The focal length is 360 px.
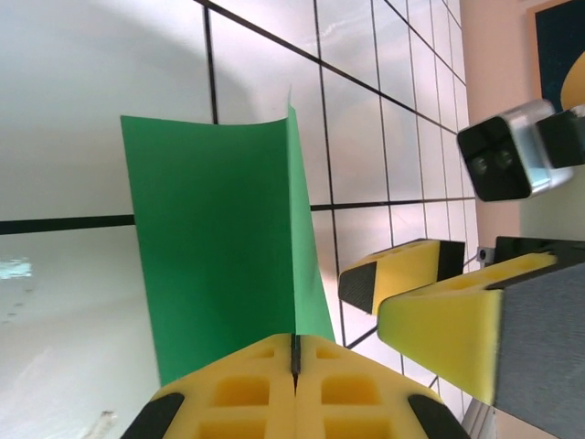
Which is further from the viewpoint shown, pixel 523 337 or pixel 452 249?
pixel 452 249

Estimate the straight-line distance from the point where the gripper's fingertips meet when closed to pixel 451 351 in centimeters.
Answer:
5.3

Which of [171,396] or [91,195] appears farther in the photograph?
[91,195]

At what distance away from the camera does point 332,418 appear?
0.188ft

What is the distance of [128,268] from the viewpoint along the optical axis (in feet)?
0.435

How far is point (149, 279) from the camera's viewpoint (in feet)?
0.455

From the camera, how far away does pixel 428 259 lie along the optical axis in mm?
200

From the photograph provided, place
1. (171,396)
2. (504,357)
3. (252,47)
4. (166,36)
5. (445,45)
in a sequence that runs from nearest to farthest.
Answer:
(171,396) → (504,357) → (166,36) → (252,47) → (445,45)

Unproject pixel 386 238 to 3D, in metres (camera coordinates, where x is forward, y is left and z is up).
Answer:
(0.319, -0.084, -0.015)

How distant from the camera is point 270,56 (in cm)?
20.6

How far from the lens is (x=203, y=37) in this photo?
0.548 feet

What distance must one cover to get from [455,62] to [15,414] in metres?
0.672

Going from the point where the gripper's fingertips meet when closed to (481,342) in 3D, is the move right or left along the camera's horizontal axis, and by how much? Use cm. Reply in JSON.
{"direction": "right", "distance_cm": 5.6}

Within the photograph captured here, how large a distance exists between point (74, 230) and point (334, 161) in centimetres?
17.6

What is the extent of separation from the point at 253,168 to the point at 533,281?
0.368ft

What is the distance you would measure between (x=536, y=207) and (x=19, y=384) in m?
0.212

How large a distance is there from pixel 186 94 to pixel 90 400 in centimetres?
12.3

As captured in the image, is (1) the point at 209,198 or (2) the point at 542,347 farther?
(1) the point at 209,198

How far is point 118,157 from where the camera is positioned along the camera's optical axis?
13.2 centimetres

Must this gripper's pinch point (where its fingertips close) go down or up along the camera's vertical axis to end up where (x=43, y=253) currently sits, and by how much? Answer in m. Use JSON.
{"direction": "up", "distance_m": 0.024}

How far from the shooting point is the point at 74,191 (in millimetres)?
119

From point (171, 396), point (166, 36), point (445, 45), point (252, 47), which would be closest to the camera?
point (171, 396)

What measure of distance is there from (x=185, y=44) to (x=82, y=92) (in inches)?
2.17

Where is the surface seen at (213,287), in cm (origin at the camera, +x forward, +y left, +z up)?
(15.2, 3.3, -2.8)

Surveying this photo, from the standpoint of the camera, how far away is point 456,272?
0.669ft

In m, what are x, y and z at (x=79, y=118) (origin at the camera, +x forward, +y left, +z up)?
(0.122, 0.072, 0.035)

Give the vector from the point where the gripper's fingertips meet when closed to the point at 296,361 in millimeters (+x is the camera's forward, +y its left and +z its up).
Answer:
(-19, 0, 5)
